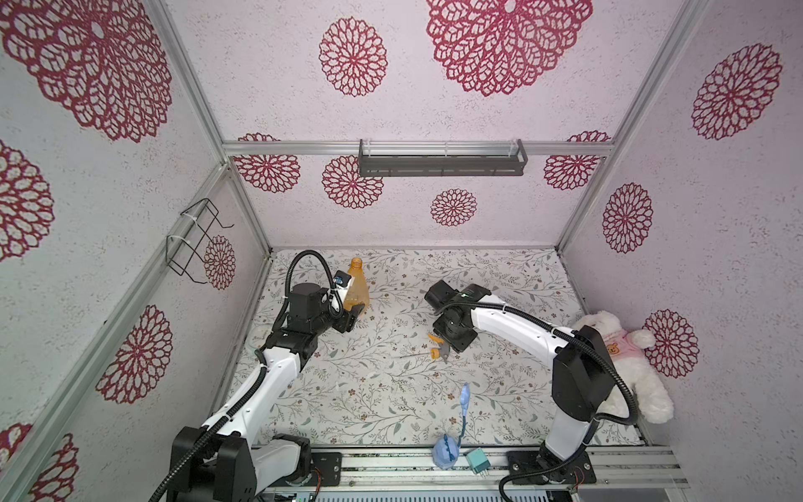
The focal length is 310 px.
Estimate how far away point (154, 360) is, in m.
0.715
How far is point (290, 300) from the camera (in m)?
0.621
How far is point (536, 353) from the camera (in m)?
0.529
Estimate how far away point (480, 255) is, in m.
1.223
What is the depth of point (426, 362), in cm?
93.5
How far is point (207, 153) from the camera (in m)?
0.910
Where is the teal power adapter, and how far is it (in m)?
(480, 464), 0.743 m
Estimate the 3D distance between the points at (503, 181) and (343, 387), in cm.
84.2
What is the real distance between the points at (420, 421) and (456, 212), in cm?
73.1
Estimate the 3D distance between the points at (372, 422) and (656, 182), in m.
0.982
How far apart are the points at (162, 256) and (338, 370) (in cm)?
52.4
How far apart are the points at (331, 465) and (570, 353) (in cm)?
61.6
